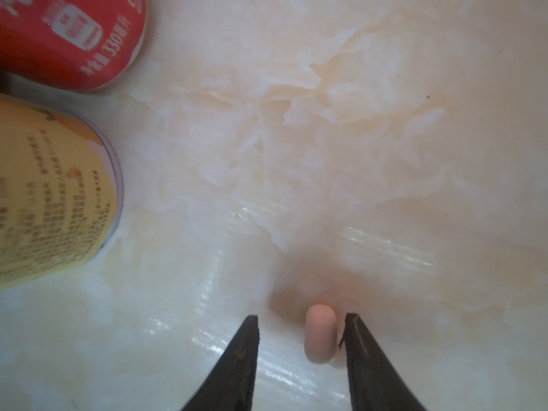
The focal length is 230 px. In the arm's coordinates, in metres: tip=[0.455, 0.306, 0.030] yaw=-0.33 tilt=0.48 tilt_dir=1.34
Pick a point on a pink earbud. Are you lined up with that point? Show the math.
Pink earbud: pixel (320, 338)
Going straight down, the gripper lands at: (302, 316)
Error right in the image ~ 0.008 m
Error up in the image ~ -0.006 m
Image right, in the arm's axes = (cos(yaw), sin(yaw)) = (cos(-0.33), sin(-0.33)) = (0.946, -0.324)
Image up, in the arm's axes = (-sin(yaw), cos(yaw)) = (0.324, 0.946)
Move = error right * image right + error up * image up = 0.008 * (0.946, -0.324) + (-0.006) * (0.324, 0.946) = (0.006, -0.008) m
Target = tip + move = (0.455, 0.306) + (0.006, -0.008) = (0.461, 0.298) m
Distance to move = sqrt(0.006**2 + (-0.008)**2) = 0.010 m
Lined up (within 0.02 m)? 0.010 < 0.02, so yes
